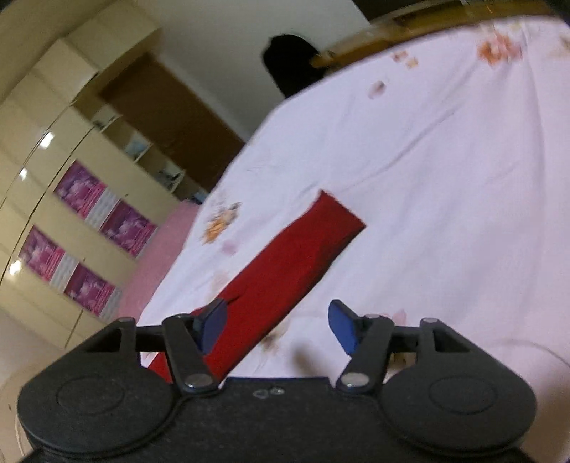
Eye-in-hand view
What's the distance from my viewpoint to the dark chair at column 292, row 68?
1.76 meters.
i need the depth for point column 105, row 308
2.22 meters.
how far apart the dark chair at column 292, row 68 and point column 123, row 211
2.00 meters.
